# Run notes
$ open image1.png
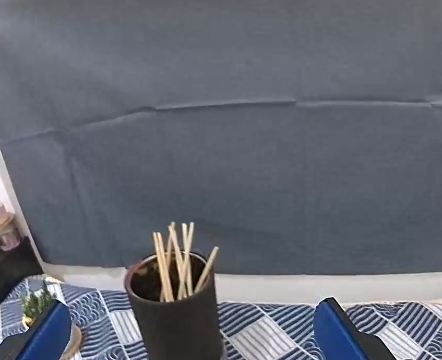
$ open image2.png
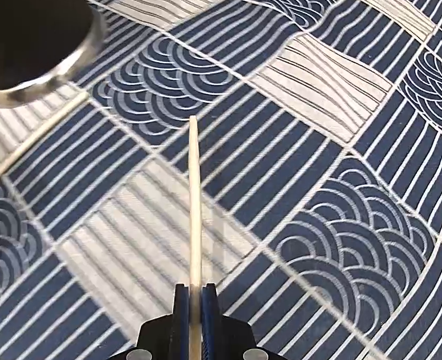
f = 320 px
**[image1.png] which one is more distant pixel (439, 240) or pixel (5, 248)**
Pixel (5, 248), by depth.

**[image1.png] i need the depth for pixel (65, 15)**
The camera is 0.437 meters from pixel (65, 15).

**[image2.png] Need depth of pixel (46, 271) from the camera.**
Depth: 0.146 meters.

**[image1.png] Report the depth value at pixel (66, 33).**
I'd estimate 0.449 meters.

